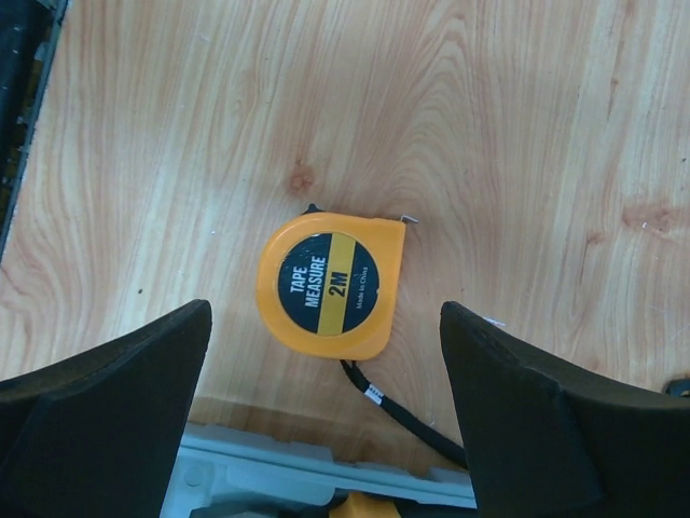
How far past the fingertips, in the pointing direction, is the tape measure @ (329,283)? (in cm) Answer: 1.8 cm
